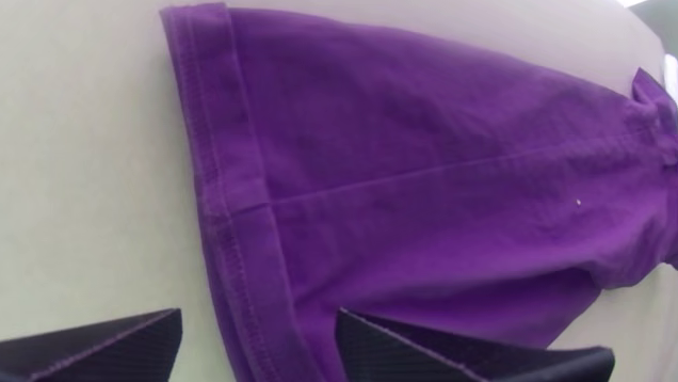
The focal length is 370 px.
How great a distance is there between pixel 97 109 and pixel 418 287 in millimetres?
144

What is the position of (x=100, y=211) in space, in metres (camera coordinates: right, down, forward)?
(-0.086, 0.006, 0.114)

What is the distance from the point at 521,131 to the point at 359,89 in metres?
0.092

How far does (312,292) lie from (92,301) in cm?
8.3

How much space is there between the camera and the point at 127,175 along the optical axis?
0.391 ft

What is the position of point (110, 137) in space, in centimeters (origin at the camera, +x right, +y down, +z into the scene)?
(-8.4, -2.2, 11.7)

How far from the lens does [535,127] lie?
0.174m

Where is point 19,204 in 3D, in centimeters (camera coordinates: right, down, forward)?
(-11.8, 0.2, 10.0)

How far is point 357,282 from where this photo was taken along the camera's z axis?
5.20 inches

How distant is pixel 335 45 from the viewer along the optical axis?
0.420ft

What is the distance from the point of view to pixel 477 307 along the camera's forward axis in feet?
0.518

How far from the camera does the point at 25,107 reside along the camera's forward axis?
0.336ft

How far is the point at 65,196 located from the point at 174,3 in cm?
9.1

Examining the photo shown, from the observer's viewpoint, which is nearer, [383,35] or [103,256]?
[103,256]

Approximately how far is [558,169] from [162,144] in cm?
19.9

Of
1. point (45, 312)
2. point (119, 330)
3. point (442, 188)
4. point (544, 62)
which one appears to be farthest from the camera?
point (544, 62)

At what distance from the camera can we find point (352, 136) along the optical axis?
5.27 inches

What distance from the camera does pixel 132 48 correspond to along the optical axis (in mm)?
122

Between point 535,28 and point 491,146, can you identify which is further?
point 535,28

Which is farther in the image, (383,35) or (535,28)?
(535,28)

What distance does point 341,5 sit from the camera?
0.532ft

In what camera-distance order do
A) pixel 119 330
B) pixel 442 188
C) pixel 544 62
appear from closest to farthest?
pixel 119 330 < pixel 442 188 < pixel 544 62

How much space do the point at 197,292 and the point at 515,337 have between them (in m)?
0.155
